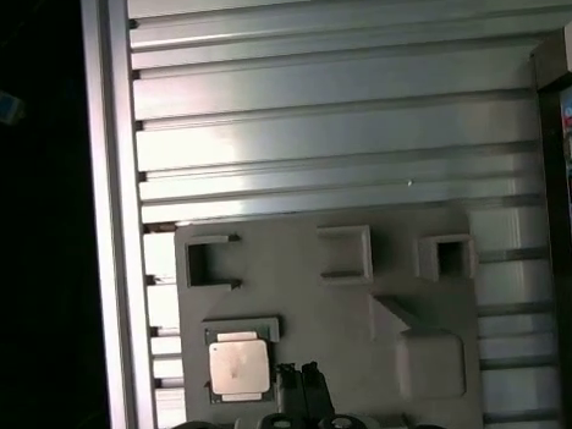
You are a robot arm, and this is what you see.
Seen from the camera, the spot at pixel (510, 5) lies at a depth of 363 millimeters.
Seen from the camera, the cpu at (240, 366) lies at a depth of 343 millimeters.
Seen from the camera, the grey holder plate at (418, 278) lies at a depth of 356 millimeters.
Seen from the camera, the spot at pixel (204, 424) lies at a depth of 110 millimeters.
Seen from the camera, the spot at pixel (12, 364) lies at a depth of 1189 millimeters.
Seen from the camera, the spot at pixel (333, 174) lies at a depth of 366 millimeters.
